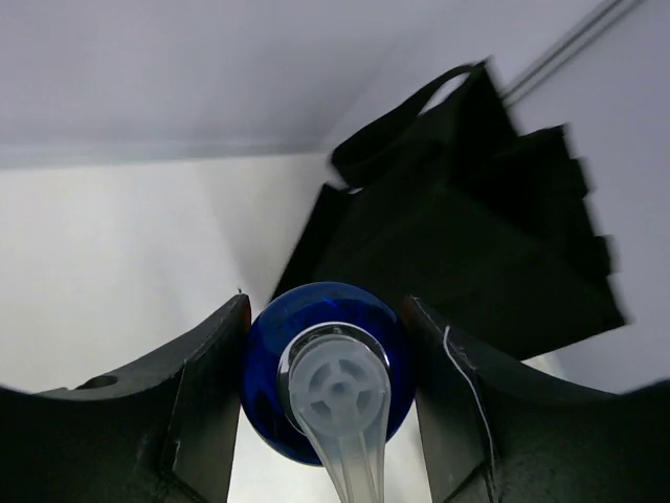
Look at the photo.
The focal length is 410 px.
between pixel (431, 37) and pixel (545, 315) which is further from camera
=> pixel (431, 37)
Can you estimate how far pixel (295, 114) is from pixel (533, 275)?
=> 387 mm
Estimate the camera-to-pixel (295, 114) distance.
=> 563 mm
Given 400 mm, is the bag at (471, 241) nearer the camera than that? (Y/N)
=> Y
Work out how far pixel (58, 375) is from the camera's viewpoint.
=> 361 mm
